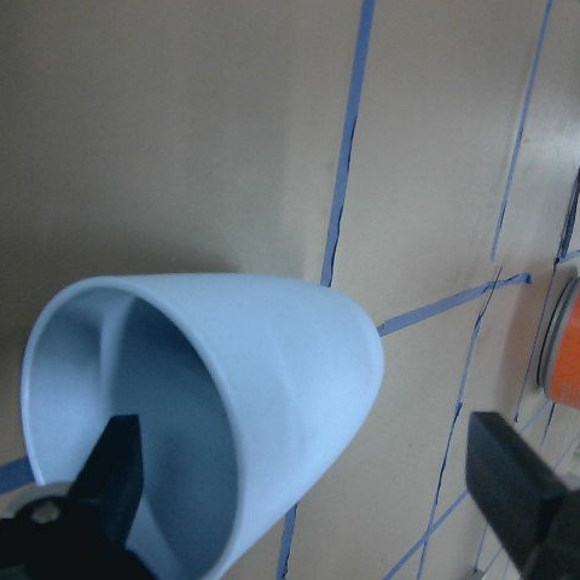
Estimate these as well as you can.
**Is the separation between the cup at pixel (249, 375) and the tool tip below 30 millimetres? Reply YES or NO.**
NO

